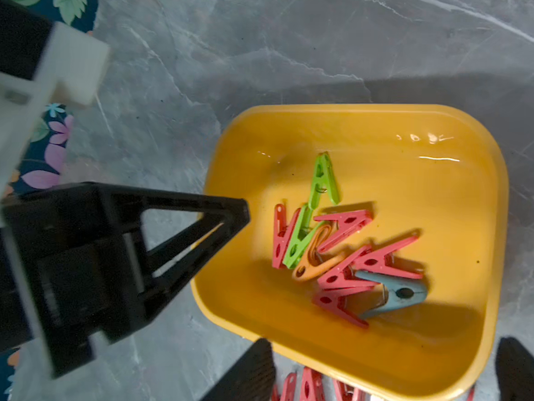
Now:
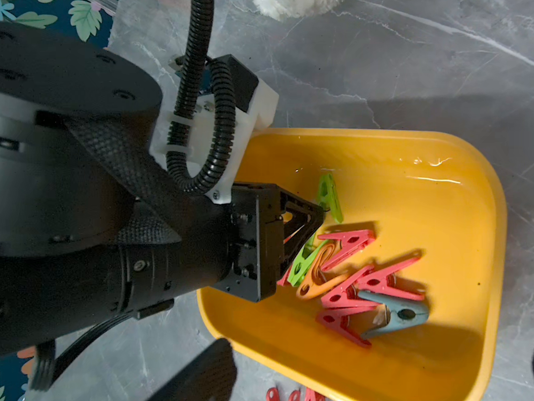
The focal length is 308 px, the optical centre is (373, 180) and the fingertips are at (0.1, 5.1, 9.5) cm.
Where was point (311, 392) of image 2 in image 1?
[308, 372]
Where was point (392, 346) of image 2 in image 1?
[390, 325]
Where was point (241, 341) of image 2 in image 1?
[237, 323]
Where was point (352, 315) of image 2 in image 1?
[349, 296]
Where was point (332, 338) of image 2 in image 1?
[329, 319]
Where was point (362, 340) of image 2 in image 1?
[359, 320]
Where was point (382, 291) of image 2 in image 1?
[380, 270]
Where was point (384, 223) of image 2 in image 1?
[381, 202]
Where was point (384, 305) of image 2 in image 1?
[382, 284]
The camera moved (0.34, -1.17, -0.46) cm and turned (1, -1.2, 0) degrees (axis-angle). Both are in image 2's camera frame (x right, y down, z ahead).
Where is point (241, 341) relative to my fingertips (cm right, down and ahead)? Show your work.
Match in image 1: (237, 323)
Lens distortion: small
With the camera's turn undone = (237, 323) rotated by (-1, 1.2, 0) degrees = (244, 328)
Shift in y = 328 − 341 = -13 px
Pixels from centre = 328 − 180 = 148 px
Depth = (focal length × move down − pixels from centre × move ahead) ÷ shift = (308 × (-1.17) − 148 × (-0.46)) ÷ (-13) = (-360.36 − (-68.08)) ÷ (-13) = -292.28 ÷ (-13) = 22.5 cm
Right of the camera ≈ -9.7 cm
Down from the camera ≈ 11.0 cm
Offset = (right, down, depth) − fingertips = (-9.7, 11.0, 22.5) − (0.1, 5.1, 9.5) = (-9.8, 5.9, 13.0) cm
Between the fingers? no
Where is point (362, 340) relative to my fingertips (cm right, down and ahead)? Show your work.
Match in image 1: (359, 320)
Lens distortion: small, but non-square pixels can throw off triangulation
Depth by eye ≈ 24.0 cm
Right of the camera ≈ -0.9 cm
Down from the camera ≈ 11.6 cm
Offset = (right, down, depth) − fingertips = (-0.9, 11.6, 24.0) − (0.1, 5.1, 9.5) = (-1.0, 6.5, 14.5) cm
Between the fingers? no
